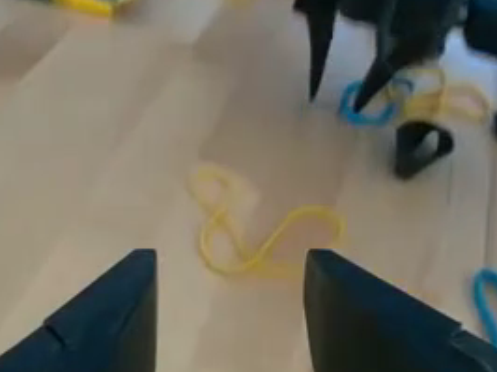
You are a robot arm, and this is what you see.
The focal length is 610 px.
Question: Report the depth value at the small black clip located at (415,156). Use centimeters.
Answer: 40.3 centimeters.

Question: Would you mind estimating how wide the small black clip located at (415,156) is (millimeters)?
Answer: 41 millimeters.

